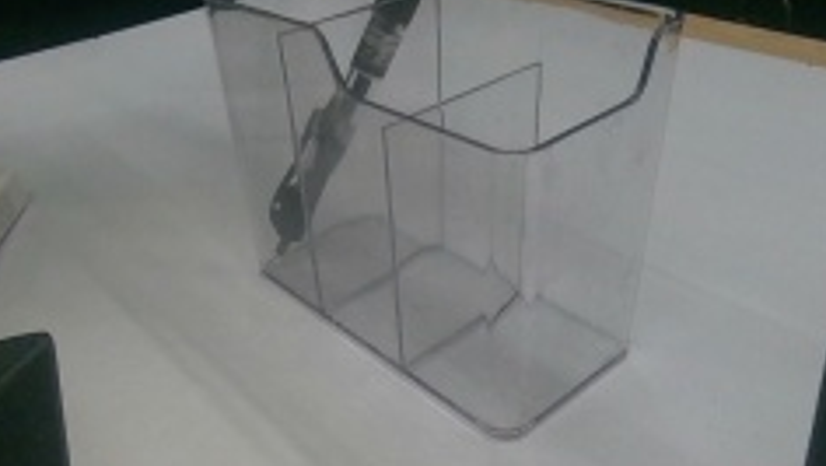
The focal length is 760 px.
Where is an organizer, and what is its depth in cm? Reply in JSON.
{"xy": [463, 250], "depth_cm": 18.3}
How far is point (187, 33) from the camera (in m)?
0.555
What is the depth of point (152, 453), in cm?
21.8
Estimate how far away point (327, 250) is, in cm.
23.7
